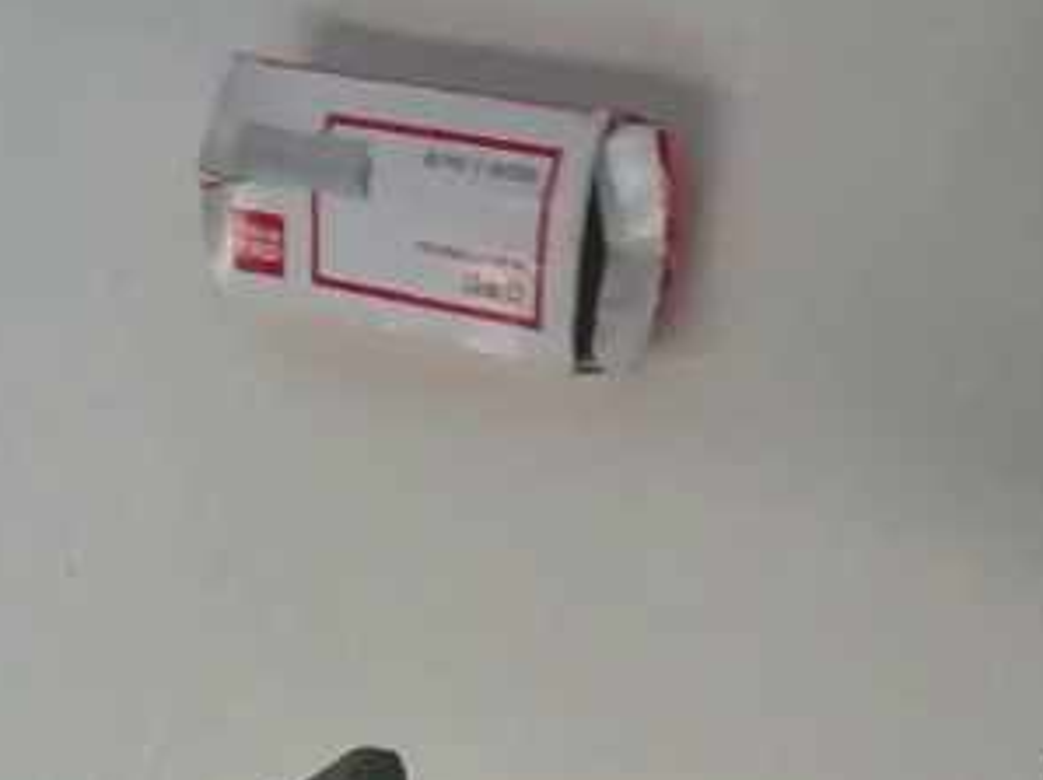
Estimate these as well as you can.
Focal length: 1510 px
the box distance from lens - 22 centimetres
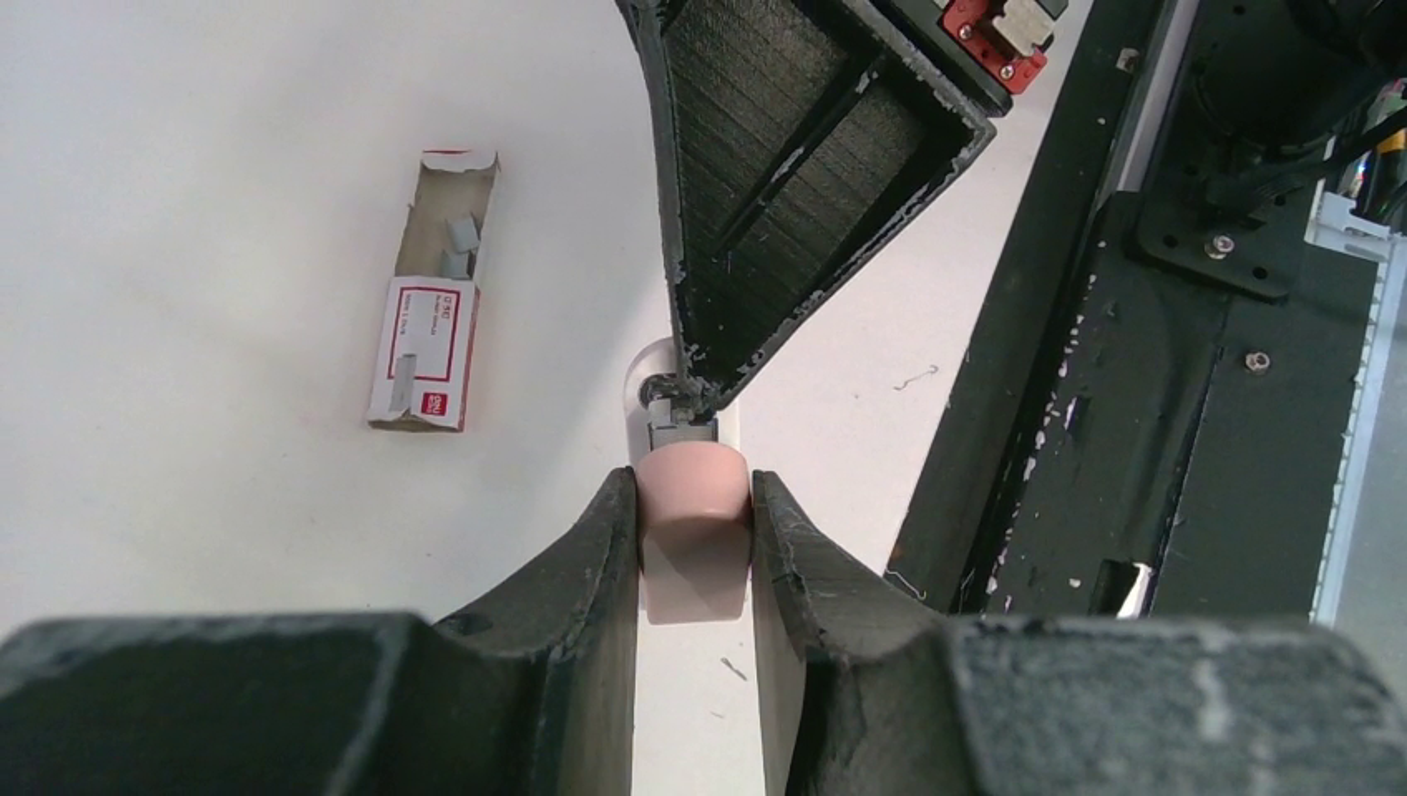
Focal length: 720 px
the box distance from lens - 31 centimetres
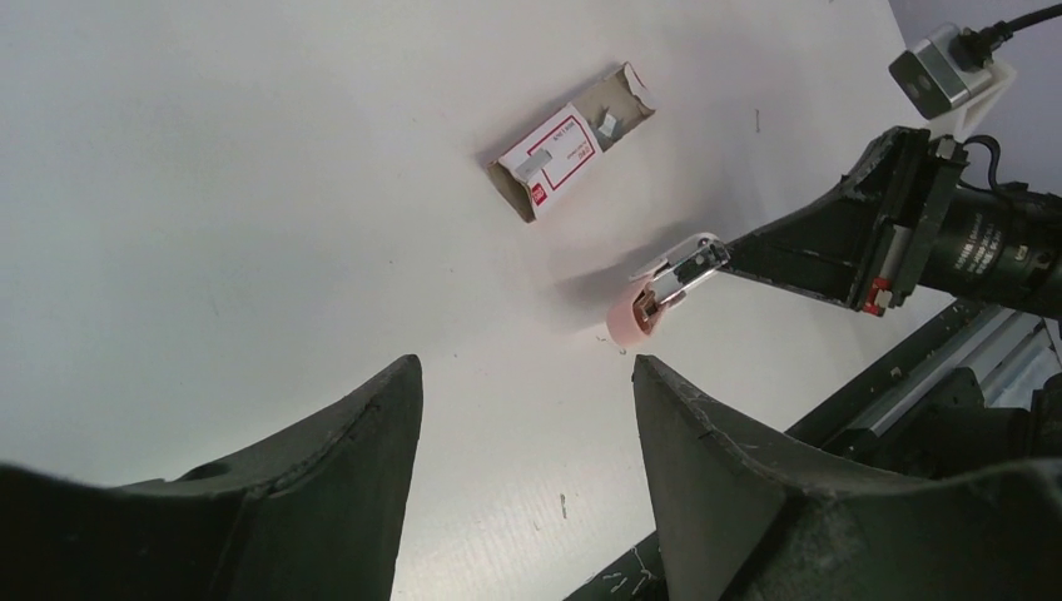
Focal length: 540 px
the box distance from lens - 29 centimetres
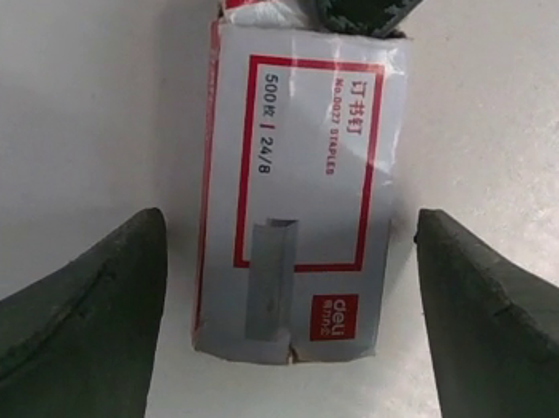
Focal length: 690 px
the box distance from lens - 13 centimetres
